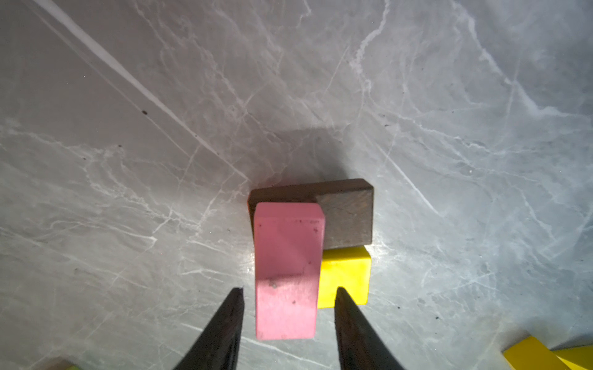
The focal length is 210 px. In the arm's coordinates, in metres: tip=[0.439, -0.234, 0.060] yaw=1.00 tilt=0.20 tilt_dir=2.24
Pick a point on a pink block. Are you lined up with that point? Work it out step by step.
Pink block: pixel (289, 225)
Spot straight below the gripper: (287, 301)
Error right in the picture ≈ 0.001 m
Error up in the picture ≈ 0.036 m
Picture right, in the arm's axes = (cos(yaw), sin(yaw)) = (cos(1.00), sin(1.00)) = (0.540, 0.841)
Picture up, in the arm's axes = (-sin(yaw), cos(yaw)) = (-0.841, 0.540)
Move = error right × picture right + error up × picture up = 0.001 × (0.540, 0.841) + 0.036 × (-0.841, 0.540) = (-0.030, 0.020) m
New position = tip + move = (0.439, -0.234) + (-0.030, 0.020) = (0.409, -0.214) m
Distance to move = √((-0.030)² + 0.020²) = 0.036 m
Lined up (within 0.02 m)? 0.036 ≥ 0.02, so no
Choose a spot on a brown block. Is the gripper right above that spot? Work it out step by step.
Brown block: pixel (342, 197)
Spot straight below the gripper: (287, 301)
Error right in the picture ≈ 0.027 m
Error up in the picture ≈ 0.042 m
Picture right, in the arm's axes = (cos(yaw), sin(yaw)) = (cos(1.00), sin(1.00)) = (0.540, 0.841)
Picture up, in the arm's axes = (-sin(yaw), cos(yaw)) = (-0.841, 0.540)
Move = error right × picture right + error up × picture up = 0.027 × (0.540, 0.841) + 0.042 × (-0.841, 0.540) = (-0.021, 0.045) m
New position = tip + move = (0.439, -0.234) + (-0.021, 0.045) = (0.418, -0.189) m
Distance to move = √((-0.021)² + 0.045²) = 0.050 m
Lined up (within 0.02 m)? 0.050 ≥ 0.02, so no
